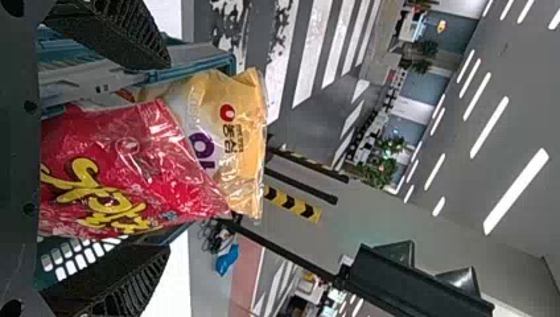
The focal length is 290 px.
### What is the Euclidean distance between pixel 251,41 and pixel 218,82, in feet? Digits only.
6.1

### distance from pixel 527,213 to pixel 342,16, in feet? Digits only.
10.0

### How much distance separates the camera from pixel 218,82, in feet? Digits only.
0.9

### Depth estimate for pixel 342,16, please. Answer in feet. Digits only.
11.7

### I want the one farther from the camera, pixel 421,68 or pixel 251,41.
pixel 421,68

